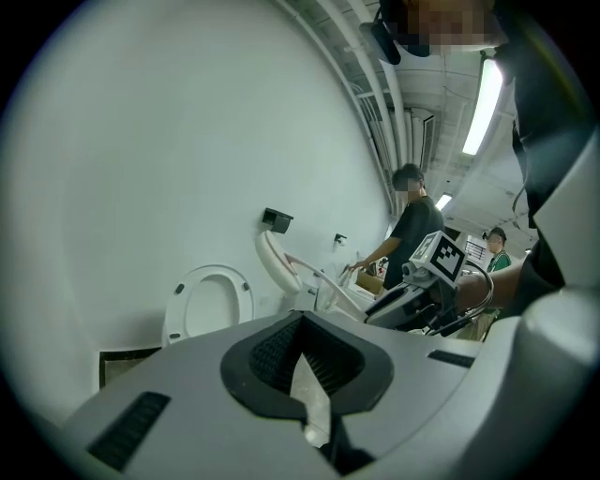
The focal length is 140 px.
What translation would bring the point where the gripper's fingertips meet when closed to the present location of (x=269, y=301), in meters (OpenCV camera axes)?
(-0.267, 0.500, 1.100)

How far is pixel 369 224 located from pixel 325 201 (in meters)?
1.679

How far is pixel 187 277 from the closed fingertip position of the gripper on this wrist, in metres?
0.510

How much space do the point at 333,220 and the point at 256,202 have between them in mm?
978

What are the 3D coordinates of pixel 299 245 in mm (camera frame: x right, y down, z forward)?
(11, 44, 1264)

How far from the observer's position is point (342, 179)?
145.9cm

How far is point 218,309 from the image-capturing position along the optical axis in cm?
52.4

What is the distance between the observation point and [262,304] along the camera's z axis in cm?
114.9

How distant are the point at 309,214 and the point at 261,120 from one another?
0.805m

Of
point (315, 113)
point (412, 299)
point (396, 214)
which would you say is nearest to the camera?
point (412, 299)

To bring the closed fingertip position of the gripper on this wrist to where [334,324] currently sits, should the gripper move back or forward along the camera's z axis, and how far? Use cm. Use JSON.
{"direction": "back", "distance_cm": 2.9}

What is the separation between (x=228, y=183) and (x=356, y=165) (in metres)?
1.582

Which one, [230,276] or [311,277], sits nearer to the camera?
[230,276]

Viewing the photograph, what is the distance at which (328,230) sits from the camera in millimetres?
1546

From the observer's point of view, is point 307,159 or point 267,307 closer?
point 307,159

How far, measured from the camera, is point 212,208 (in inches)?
26.24

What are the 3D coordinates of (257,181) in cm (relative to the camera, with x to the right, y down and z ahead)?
(-24.6, -35.5, 80.1)

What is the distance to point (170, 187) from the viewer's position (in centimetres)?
49.1

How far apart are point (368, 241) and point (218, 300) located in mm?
2997

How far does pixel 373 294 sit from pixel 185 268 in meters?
2.186

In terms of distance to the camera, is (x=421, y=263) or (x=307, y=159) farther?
(x=307, y=159)

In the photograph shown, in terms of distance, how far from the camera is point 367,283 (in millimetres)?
2080

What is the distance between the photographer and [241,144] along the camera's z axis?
661mm

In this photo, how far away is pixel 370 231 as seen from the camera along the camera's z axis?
9.074 feet

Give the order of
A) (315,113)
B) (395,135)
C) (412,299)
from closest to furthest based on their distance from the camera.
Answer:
(412,299), (315,113), (395,135)

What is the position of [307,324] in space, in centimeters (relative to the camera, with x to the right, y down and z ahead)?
(0.7, 6.0, 9.2)

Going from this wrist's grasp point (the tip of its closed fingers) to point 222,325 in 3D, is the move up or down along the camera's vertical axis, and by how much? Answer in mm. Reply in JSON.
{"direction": "down", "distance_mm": 326}
